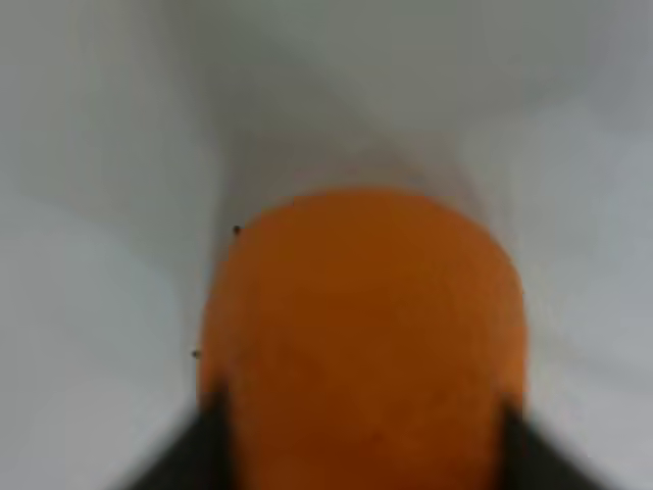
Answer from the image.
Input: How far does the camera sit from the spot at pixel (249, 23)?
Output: Approximately 10 centimeters.
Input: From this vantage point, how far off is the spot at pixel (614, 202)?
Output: Approximately 11 centimeters.
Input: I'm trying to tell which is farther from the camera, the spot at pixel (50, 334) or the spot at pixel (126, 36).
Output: The spot at pixel (50, 334).
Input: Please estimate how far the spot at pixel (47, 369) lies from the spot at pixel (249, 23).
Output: Approximately 8 centimeters.
